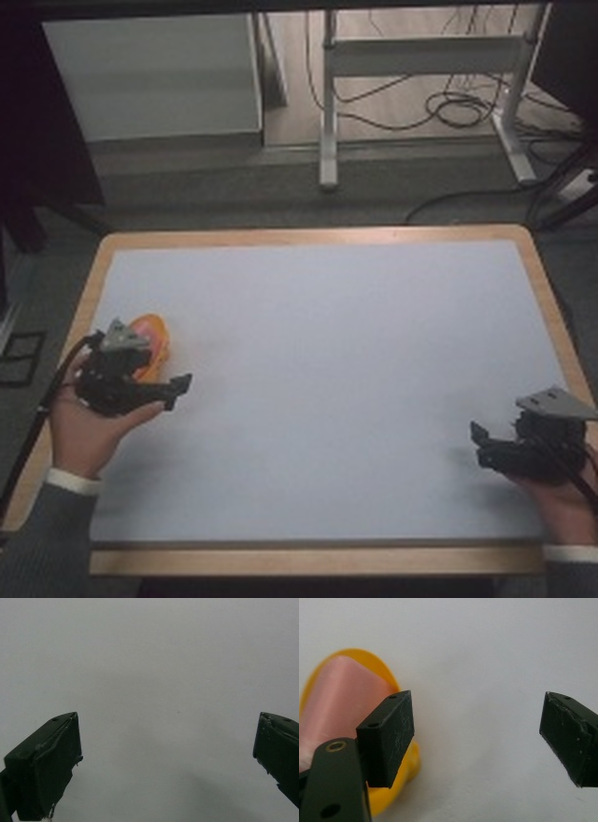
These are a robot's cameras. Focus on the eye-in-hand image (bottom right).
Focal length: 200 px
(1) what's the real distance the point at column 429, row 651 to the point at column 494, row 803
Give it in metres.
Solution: about 0.17m
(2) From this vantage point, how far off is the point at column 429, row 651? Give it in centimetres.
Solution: about 24cm
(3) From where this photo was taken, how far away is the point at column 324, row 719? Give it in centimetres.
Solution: about 11cm
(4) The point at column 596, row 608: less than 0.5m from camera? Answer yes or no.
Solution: yes
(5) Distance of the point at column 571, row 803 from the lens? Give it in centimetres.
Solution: about 16cm
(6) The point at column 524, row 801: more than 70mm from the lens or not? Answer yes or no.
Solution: yes
